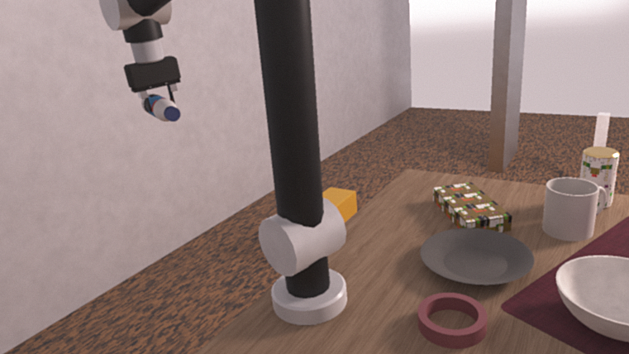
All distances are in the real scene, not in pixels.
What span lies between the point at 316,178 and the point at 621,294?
0.503 meters

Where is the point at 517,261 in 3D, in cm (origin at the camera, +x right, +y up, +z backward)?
(35.9, -15.0, -83.3)

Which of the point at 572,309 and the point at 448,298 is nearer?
the point at 572,309

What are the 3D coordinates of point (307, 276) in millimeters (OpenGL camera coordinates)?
(-10, -156, -738)

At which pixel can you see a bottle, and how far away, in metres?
(161, 107), 0.967 metres

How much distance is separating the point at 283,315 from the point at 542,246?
50.9cm

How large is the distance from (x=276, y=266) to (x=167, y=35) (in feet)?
7.579

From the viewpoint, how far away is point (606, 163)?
0.962 m

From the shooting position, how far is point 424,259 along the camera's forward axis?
2.788 ft

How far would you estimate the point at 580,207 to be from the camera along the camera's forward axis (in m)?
0.870

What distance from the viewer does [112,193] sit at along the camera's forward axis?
8.337 ft

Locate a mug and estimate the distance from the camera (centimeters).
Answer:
[572,209], 87.6 centimeters

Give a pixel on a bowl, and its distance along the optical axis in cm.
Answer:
(625, 298), 71.6 cm

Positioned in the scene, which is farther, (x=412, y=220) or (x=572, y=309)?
(x=412, y=220)

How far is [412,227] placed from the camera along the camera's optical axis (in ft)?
3.319

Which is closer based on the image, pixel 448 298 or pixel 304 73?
pixel 304 73

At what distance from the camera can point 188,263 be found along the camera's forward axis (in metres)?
2.776

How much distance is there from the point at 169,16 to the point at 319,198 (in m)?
0.508

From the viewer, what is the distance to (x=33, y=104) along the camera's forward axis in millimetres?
2155

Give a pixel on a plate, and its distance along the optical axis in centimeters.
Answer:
(477, 255), 87.5 centimeters

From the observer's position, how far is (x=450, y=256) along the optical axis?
0.881m
